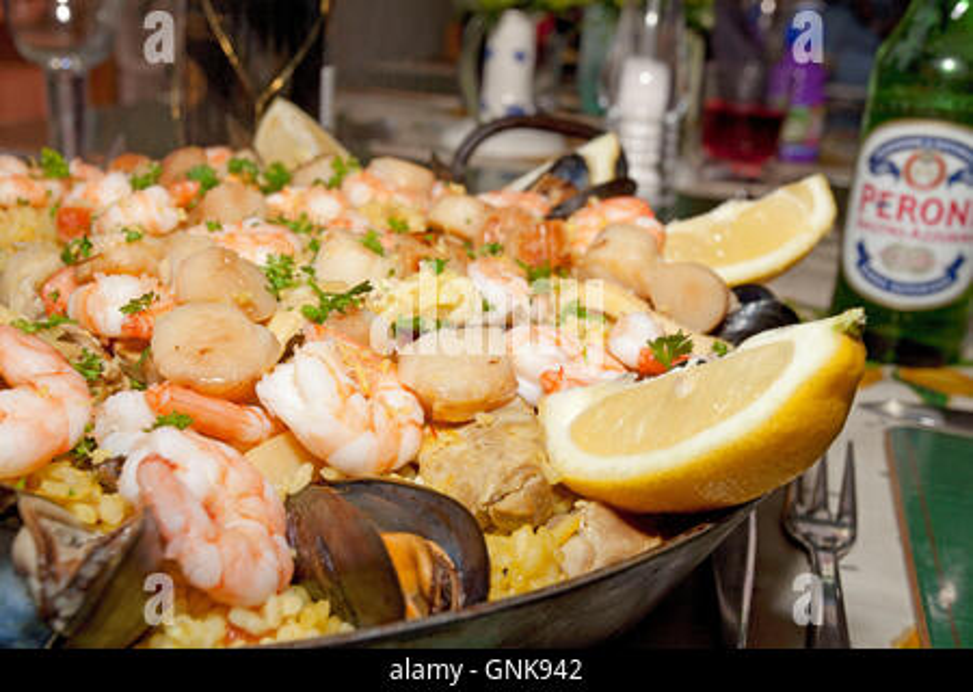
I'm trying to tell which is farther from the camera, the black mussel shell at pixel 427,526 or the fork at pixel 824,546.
The farther one is the fork.

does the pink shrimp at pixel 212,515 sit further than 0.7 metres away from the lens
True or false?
false

